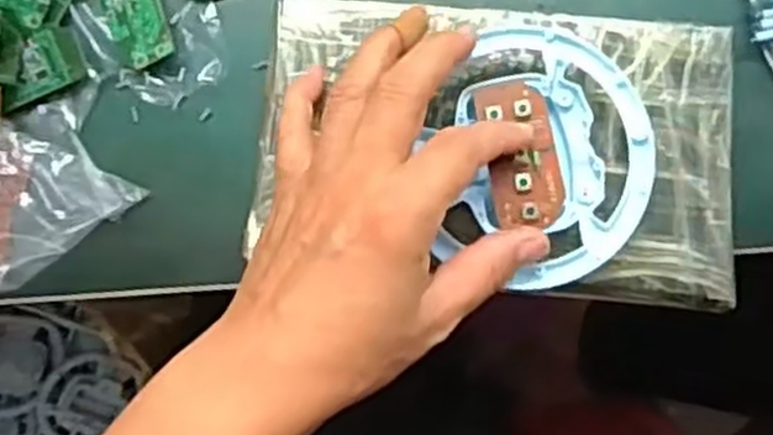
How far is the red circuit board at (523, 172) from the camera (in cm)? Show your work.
Endpoints: (511, 79), (540, 231)
Real size ≈ 6.4 cm
Size in pixels = √((540 − 511)² + (231 − 79)²) = 155 px
Focal length ≈ 910 px
Depth = focal length × real size ÷ size in pixels = 910 × 6.4 ÷ 155 = 37.6 cm
